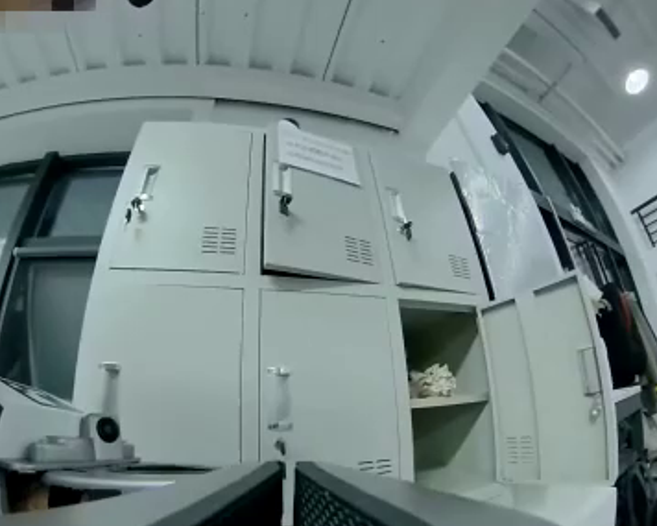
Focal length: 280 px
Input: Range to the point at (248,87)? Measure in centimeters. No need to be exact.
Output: Depth: 138 cm.
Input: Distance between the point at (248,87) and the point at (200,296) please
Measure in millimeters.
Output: 1378 mm or so.
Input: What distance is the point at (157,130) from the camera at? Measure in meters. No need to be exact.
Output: Its depth is about 0.62 m.
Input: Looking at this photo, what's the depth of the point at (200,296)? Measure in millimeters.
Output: Maybe 459 mm.
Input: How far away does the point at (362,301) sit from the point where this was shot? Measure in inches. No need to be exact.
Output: Its depth is about 22 in.
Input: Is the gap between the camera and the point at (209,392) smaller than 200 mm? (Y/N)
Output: N
